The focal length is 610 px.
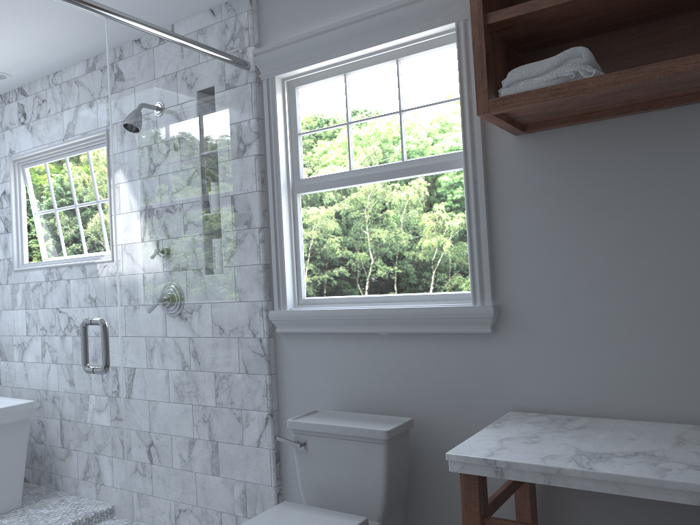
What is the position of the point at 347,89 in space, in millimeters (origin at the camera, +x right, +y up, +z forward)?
(-10, 727, 2554)

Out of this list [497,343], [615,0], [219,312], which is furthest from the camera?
[219,312]

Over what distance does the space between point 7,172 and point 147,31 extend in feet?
14.3

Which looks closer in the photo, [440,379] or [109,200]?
[440,379]

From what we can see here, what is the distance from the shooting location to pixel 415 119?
605 inches

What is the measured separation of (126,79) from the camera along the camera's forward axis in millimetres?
6146

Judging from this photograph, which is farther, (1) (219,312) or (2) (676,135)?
(1) (219,312)

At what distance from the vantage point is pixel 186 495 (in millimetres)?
4625

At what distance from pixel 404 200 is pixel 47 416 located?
11.1m

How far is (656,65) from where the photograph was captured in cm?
153

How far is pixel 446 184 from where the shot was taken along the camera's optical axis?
14772 mm

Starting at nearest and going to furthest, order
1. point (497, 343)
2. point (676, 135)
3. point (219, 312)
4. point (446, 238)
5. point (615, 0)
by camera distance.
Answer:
point (615, 0), point (676, 135), point (497, 343), point (219, 312), point (446, 238)

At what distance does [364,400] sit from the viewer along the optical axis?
7.98 feet

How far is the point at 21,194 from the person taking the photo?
5742 mm

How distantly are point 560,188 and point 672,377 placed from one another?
68 centimetres

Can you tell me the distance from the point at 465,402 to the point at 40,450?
13.1 ft

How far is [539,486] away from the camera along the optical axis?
2048mm

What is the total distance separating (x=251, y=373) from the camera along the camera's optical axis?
521 cm

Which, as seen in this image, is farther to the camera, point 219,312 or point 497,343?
point 219,312

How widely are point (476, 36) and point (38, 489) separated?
4.68 meters

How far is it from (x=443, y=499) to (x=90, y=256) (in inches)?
165

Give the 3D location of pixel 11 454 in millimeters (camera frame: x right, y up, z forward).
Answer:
(-2455, -1395, 4394)

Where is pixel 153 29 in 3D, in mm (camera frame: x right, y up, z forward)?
(-733, 868, 2260)
